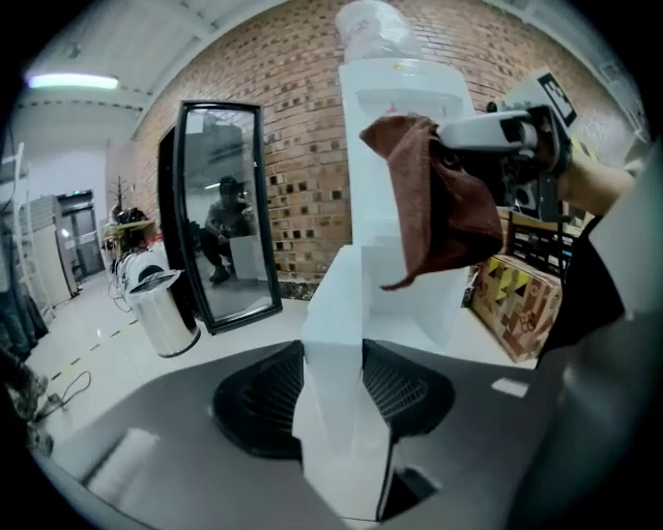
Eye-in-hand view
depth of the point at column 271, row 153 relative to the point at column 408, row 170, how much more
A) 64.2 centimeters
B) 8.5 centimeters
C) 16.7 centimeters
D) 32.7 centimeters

A) 64.2 centimeters

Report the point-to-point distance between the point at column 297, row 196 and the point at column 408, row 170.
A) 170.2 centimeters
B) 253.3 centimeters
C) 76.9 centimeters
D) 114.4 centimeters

C) 76.9 centimeters

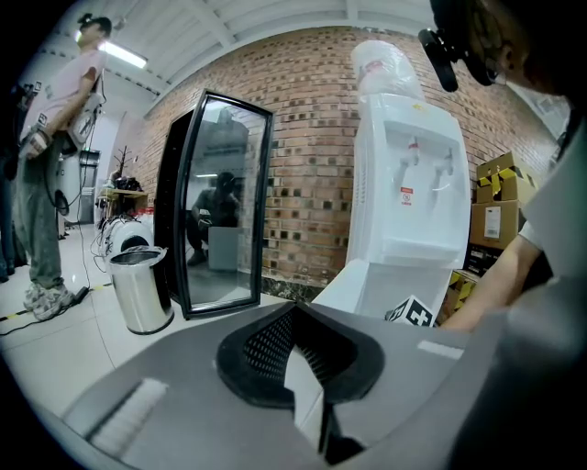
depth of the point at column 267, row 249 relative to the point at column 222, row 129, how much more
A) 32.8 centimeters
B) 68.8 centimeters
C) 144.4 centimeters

A) 32.8 centimeters

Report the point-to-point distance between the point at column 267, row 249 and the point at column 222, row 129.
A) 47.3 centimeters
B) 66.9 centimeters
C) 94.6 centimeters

B) 66.9 centimeters

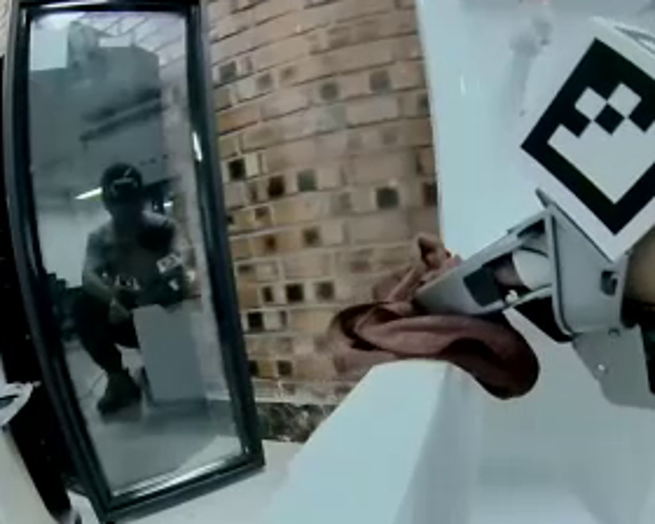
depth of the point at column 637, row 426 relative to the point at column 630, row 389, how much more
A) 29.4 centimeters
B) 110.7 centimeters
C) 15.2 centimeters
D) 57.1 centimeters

C) 15.2 centimeters

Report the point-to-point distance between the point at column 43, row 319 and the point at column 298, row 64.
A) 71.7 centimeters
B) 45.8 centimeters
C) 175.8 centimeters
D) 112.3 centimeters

A) 71.7 centimeters

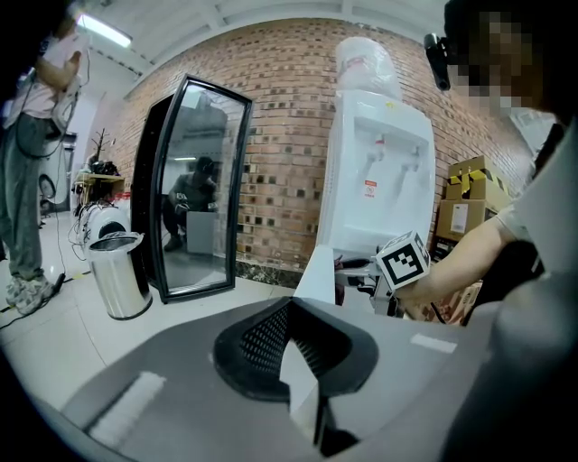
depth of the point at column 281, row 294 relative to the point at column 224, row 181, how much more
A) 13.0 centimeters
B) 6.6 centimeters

A) 13.0 centimeters

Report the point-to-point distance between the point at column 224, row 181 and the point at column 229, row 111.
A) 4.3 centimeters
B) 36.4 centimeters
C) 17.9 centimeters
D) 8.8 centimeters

B) 36.4 centimeters

